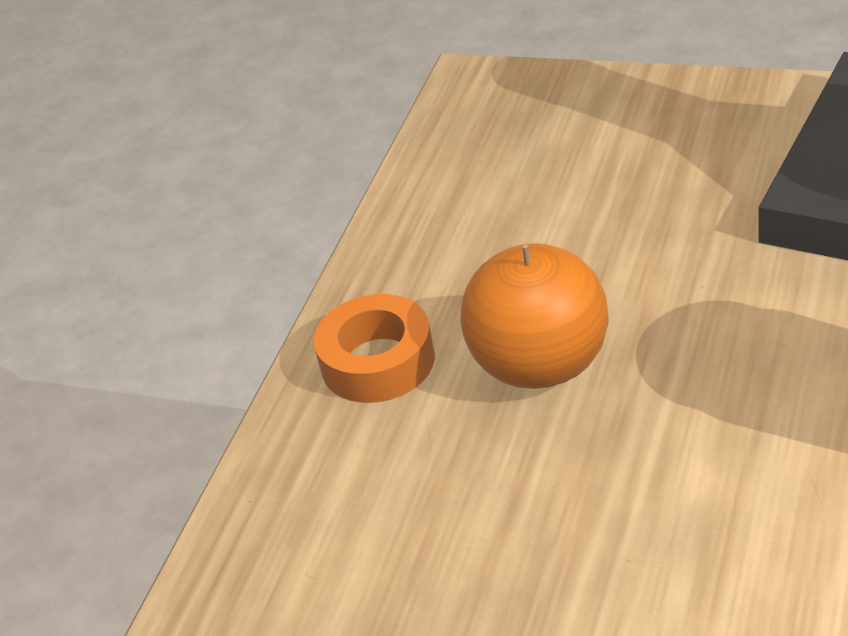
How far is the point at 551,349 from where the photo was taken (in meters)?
0.645

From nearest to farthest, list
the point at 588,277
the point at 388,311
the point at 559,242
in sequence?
the point at 588,277, the point at 388,311, the point at 559,242

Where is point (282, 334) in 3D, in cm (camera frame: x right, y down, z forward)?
(-19.2, 2.3, 202.9)

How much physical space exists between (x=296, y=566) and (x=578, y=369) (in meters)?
0.151

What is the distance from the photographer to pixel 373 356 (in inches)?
27.07

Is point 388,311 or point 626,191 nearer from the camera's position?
point 388,311

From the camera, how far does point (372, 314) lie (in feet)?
2.342

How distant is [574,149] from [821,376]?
216mm

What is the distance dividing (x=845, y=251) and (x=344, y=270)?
249 millimetres

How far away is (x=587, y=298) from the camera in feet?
2.135

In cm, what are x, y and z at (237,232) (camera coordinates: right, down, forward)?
(-27.8, -12.7, 221.7)

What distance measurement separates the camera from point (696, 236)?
2.451 feet

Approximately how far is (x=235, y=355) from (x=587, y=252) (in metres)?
1.308

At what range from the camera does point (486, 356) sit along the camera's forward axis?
65.8 centimetres

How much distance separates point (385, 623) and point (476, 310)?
14.4 cm

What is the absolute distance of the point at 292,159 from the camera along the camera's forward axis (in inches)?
92.00

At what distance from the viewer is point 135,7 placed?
278.1 cm

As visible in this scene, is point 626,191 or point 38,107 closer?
point 626,191

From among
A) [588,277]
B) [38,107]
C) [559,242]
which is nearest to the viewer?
[588,277]

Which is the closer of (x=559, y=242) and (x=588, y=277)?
(x=588, y=277)

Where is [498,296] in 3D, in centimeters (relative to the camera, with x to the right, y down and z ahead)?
(3.2, -0.9, 64.9)

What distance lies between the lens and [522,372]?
65.3cm
